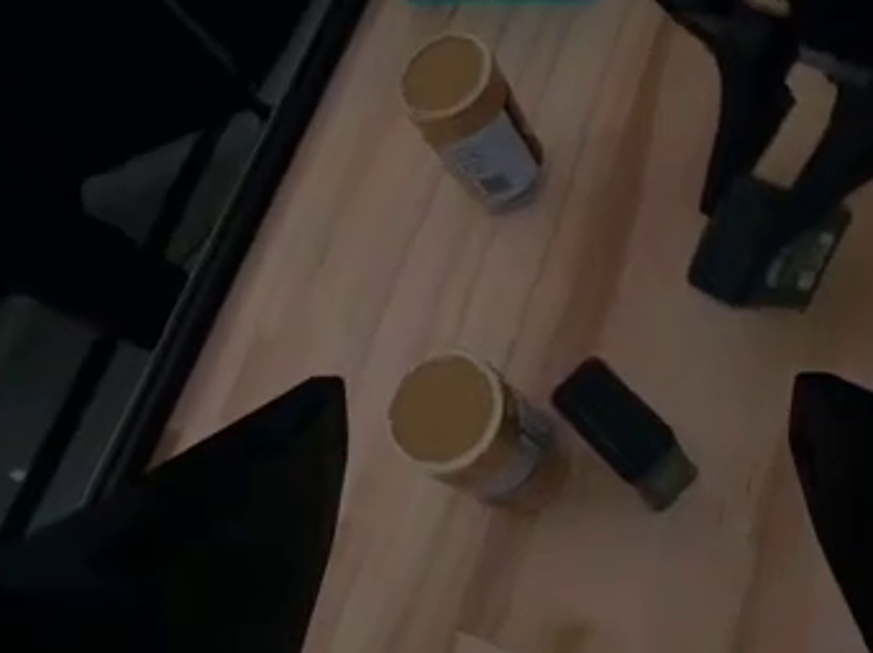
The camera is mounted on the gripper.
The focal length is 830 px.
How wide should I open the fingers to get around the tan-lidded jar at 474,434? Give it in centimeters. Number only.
5
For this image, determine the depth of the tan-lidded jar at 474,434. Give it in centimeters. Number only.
37
